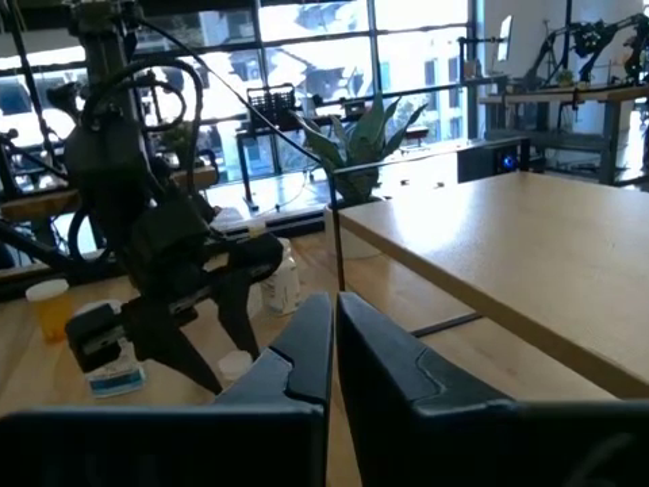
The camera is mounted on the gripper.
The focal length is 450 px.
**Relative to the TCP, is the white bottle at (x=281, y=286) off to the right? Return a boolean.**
false

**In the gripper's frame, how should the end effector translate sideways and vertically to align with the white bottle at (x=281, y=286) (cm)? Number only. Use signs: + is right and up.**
-3.7, -16.5

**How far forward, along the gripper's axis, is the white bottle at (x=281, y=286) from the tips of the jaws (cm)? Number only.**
36.3

